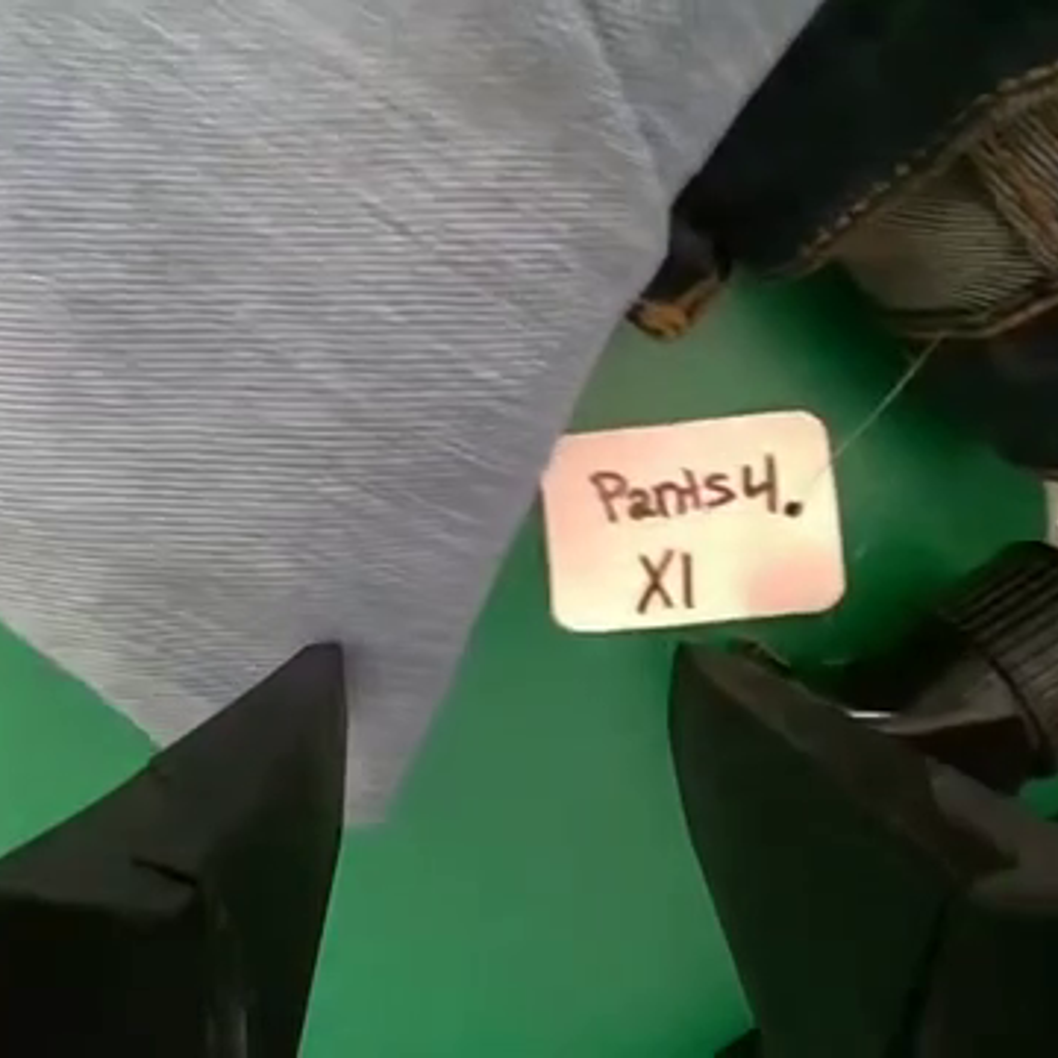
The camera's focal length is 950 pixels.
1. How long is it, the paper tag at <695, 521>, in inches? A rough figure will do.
2 inches.
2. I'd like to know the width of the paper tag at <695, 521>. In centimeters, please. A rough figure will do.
4 centimeters.
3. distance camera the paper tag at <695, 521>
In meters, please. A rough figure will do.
0.16 meters.
